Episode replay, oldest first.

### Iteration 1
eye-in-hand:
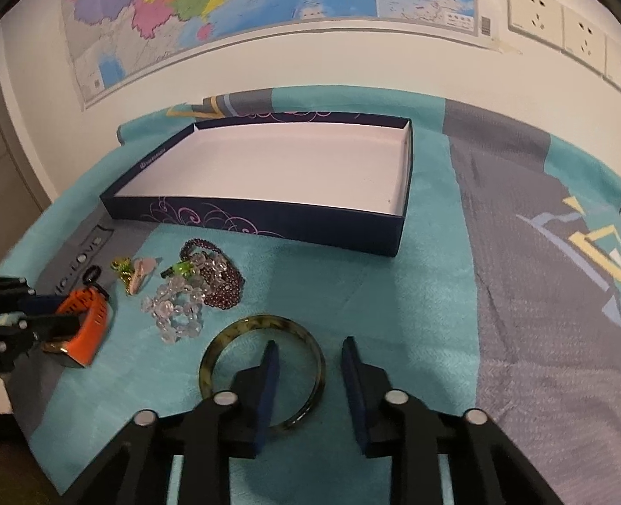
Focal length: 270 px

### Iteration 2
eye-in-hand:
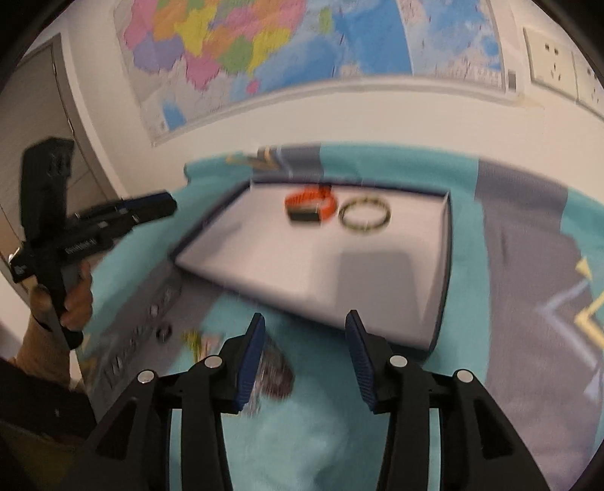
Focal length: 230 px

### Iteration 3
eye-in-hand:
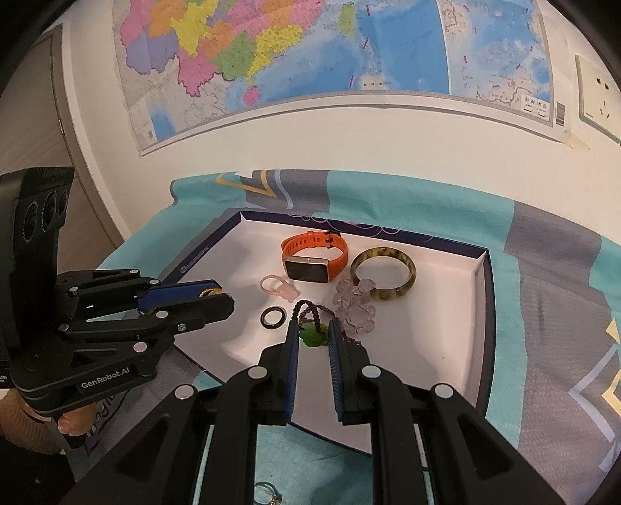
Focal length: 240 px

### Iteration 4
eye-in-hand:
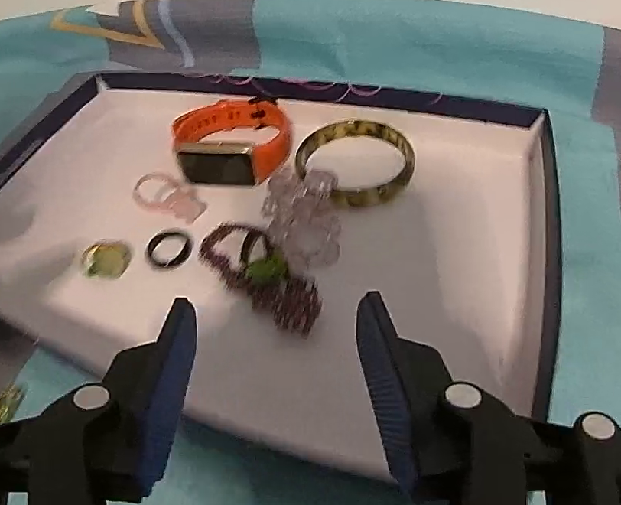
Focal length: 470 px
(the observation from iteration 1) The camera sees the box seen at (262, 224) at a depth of 0.18m.
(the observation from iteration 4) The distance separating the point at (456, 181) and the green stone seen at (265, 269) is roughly 0.11m.
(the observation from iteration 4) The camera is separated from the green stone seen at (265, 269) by 0.20m.
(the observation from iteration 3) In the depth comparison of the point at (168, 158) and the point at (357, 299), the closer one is the point at (357, 299).
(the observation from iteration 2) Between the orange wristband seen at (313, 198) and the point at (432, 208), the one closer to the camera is the point at (432, 208).
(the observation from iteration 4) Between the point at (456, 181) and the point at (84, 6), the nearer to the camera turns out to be the point at (456, 181).
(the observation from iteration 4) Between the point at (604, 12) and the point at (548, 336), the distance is 0.24m.
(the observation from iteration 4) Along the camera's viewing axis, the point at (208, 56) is 0.36m out.
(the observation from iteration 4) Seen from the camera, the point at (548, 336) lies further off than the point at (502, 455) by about 0.08m.
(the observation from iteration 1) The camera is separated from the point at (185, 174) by 0.28m.
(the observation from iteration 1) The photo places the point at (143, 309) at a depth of 0.15m.
